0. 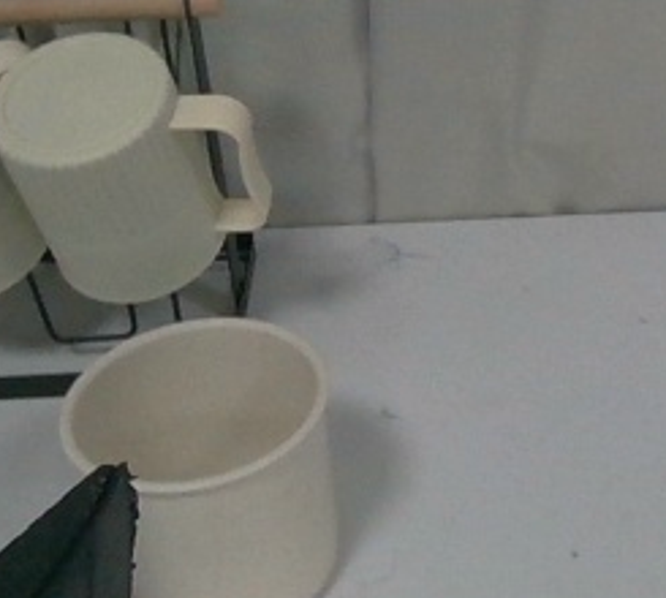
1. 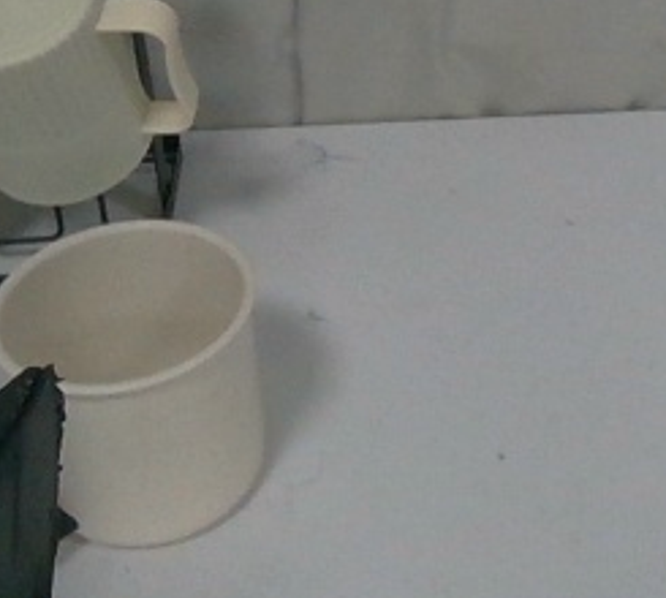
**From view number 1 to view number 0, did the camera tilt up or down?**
up

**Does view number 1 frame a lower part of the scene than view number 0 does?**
yes

